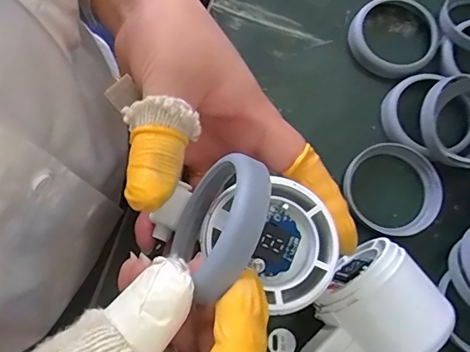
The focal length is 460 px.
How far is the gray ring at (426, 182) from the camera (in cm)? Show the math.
Opposite edges: (342, 190), (443, 191)
Actual span ≈ 6.5 cm
Apparent span = √((443 - 342)² + (191 - 190)²) = 101 px
Distance from the camera = focal length · actual span / apparent span = 460 · 6.5 / 101 = 29.6 cm
